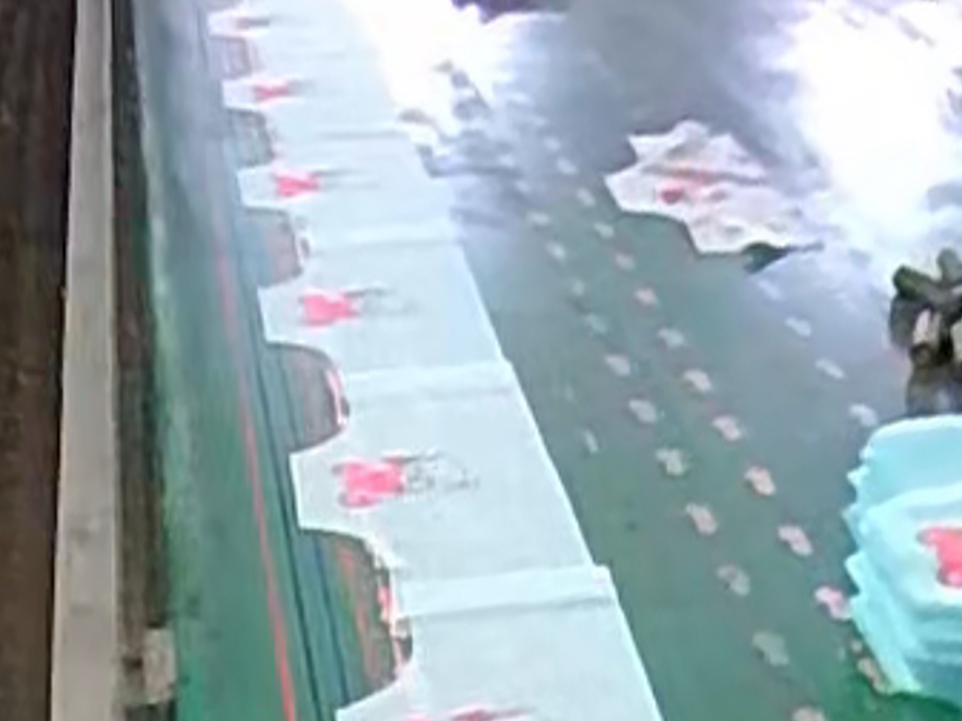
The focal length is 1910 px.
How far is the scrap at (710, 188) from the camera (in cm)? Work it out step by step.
Edge pixels: (629, 140), (816, 243)
Physical size ~ 19.3 cm
Apparent size = sqrt((816 - 629)**2 + (243 - 140)**2) = 213 px
Distance from the camera = focal length * physical size / apparent size = 1910 * 19.3 / 213 = 173.1 cm
